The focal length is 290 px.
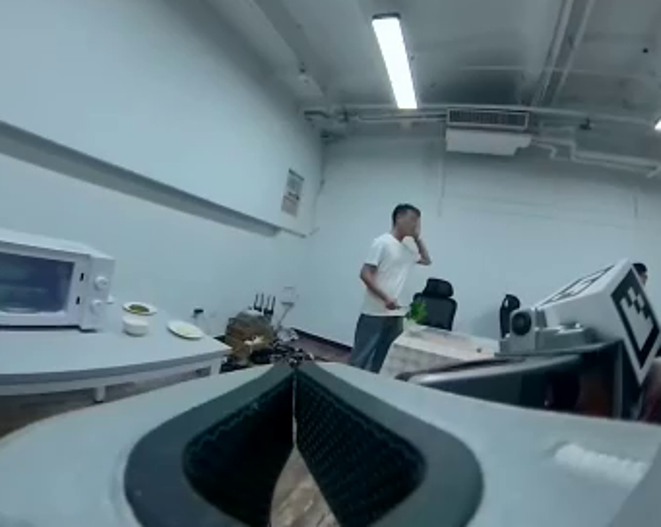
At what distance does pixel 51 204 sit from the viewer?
132.2cm

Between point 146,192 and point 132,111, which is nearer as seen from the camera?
point 132,111

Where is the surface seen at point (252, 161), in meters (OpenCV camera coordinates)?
(-0.804, -1.056, 2.846)

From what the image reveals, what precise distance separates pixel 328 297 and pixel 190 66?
10.928ft

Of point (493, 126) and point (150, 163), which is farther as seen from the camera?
point (493, 126)

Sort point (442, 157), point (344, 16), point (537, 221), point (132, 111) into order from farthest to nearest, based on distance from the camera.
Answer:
point (442, 157) → point (537, 221) → point (344, 16) → point (132, 111)

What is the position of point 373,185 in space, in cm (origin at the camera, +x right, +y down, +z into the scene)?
(62.2, -111.3, 407.1)

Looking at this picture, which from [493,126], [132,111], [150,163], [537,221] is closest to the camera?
[132,111]

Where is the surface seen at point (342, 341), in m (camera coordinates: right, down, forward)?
(0.171, 1.115, 4.147)

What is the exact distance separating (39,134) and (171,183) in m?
1.020

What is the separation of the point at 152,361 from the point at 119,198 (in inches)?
63.03

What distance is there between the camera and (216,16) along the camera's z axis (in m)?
1.887

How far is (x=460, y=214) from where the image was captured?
144.50 inches

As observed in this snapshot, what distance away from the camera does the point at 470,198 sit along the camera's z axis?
3.630 metres

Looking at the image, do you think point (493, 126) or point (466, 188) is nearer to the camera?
point (493, 126)

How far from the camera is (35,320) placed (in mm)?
615

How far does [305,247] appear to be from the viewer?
4394mm

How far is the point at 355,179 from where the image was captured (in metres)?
4.161

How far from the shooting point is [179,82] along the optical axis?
1.805m

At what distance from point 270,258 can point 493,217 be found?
9.600 feet

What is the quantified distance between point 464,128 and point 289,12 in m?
2.228

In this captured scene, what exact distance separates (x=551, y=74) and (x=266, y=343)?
426.7 cm

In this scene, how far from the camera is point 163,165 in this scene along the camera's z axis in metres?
1.898
